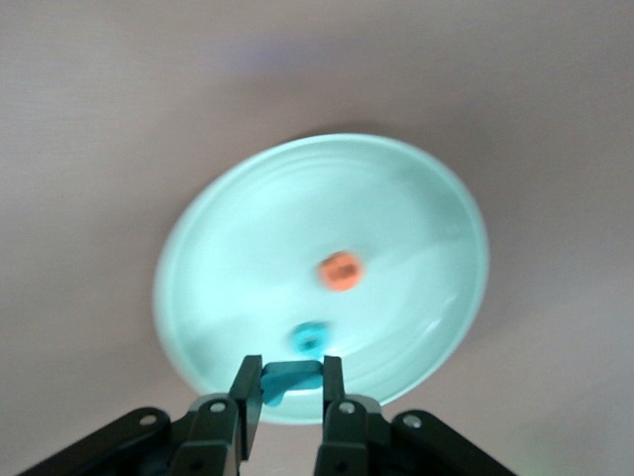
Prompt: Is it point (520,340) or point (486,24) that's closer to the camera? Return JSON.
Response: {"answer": "point (486,24)"}

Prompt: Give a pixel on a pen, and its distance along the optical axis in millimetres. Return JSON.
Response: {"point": null, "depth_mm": null}

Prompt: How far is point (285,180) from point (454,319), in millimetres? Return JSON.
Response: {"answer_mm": 150}

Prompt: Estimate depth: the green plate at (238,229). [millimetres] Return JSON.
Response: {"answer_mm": 220}

